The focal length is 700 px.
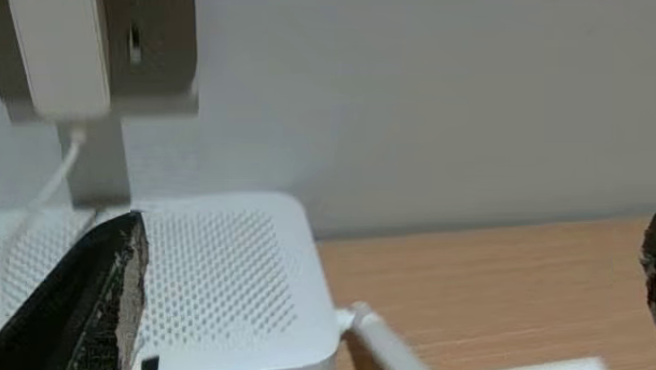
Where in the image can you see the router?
[231,299]

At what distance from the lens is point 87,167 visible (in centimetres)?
34.8

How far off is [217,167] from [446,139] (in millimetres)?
128

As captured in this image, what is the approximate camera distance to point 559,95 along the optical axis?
1.305ft

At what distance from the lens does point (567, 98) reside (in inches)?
15.74

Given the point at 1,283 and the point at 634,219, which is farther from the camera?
the point at 634,219

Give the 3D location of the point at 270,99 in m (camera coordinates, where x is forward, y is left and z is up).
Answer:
(0.354, 0.028, 0.041)

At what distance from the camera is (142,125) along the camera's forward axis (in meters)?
0.343

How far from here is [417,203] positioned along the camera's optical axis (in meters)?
0.417

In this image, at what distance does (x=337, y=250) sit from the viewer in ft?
1.328

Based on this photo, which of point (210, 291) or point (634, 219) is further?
point (634, 219)

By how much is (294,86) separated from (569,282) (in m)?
0.190

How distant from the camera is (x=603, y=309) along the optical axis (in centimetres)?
37.9

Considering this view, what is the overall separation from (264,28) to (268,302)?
0.126m

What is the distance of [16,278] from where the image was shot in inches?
12.74

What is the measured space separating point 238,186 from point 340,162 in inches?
2.24

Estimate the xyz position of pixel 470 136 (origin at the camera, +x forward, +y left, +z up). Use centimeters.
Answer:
(39.9, -8.0, 2.6)
